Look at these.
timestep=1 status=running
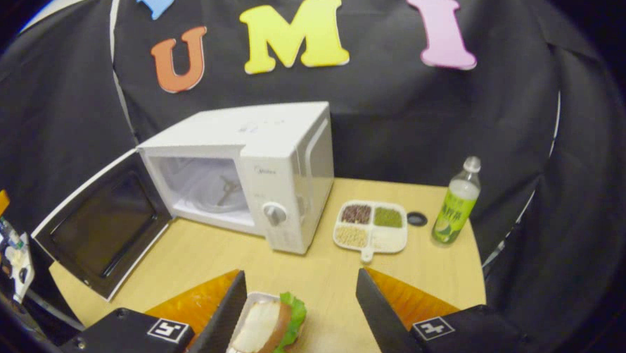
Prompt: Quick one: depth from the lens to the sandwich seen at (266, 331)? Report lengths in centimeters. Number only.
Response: 17.9

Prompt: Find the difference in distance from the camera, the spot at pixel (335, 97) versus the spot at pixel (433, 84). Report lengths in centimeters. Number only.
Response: 11.4

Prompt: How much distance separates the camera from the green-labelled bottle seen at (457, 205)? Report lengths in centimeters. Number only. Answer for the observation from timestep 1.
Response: 32.3

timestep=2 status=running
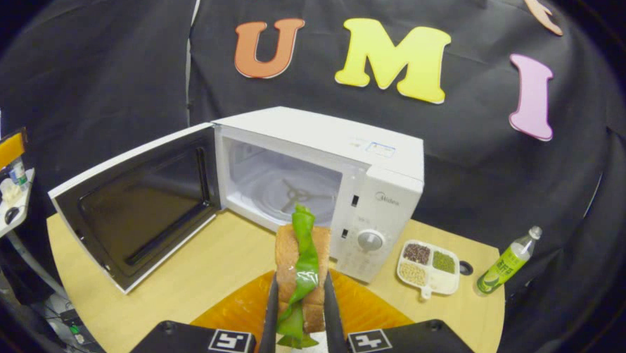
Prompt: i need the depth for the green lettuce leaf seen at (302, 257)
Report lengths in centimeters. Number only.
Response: 12.2

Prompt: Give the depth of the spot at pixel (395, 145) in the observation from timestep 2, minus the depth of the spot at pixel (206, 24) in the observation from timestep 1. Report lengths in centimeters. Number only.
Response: -11.1

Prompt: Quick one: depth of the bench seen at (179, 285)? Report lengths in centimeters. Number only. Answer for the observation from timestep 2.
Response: 30.5

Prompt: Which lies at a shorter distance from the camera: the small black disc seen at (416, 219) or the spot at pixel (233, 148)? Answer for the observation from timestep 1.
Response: spot at pixel (233, 148)

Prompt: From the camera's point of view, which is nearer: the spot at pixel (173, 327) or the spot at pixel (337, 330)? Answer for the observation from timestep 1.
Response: spot at pixel (173, 327)

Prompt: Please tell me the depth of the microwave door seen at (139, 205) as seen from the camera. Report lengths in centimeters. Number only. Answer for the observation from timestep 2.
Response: 28.7

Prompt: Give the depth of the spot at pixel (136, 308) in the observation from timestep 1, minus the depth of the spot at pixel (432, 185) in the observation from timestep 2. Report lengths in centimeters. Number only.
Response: -36.0

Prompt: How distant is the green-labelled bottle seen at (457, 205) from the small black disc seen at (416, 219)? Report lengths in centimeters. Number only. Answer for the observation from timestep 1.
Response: 16.2

